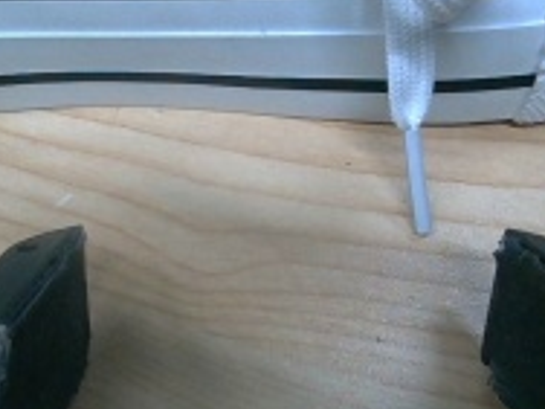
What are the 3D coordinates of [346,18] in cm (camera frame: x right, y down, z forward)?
(1.2, -3.2, 11.2)

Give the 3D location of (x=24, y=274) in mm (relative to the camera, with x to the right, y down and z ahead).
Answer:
(-31, 9, 76)

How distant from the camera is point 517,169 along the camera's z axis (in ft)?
0.43

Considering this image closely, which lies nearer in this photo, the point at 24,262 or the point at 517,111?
the point at 24,262

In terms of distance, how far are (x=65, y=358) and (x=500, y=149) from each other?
0.10 meters

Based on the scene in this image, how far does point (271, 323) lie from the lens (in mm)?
111

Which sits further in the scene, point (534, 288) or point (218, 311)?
point (218, 311)

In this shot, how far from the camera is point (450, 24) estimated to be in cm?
11.0

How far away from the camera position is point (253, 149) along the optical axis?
0.426 ft

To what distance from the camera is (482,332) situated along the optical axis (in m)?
0.11

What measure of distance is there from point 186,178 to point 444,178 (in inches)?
2.01

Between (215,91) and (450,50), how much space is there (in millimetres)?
45

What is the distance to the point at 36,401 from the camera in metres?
0.07

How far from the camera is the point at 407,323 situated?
11.2 cm

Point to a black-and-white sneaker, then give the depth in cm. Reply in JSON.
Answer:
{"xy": [91, 30], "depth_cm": 11.1}

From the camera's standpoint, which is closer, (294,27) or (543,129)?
(294,27)

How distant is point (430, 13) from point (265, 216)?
0.05 meters

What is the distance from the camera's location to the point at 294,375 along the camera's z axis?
10.7cm
